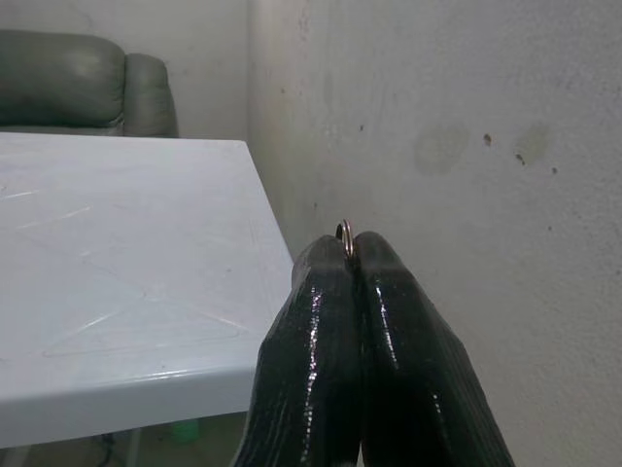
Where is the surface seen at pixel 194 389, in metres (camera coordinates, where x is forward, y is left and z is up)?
(0.265, 0.077, -0.108)

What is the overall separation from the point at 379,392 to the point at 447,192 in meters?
0.315

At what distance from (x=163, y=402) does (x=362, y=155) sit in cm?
39.7

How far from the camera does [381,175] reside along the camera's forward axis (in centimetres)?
48.6

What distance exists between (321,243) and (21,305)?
315 mm

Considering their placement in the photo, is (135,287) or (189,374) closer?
(189,374)

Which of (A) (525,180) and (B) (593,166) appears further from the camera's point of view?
(A) (525,180)

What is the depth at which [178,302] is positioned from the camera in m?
0.324

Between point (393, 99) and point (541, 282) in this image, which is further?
point (393, 99)

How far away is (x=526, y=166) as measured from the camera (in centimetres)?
26.1

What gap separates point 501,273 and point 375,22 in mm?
356

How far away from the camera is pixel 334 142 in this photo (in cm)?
67.9

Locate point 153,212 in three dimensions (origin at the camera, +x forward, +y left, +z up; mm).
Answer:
(484, 192, 20)

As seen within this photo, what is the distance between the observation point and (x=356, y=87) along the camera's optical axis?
566mm

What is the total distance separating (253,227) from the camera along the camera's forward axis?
0.469m

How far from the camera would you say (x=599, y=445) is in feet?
0.727

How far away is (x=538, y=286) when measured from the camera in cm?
25.6
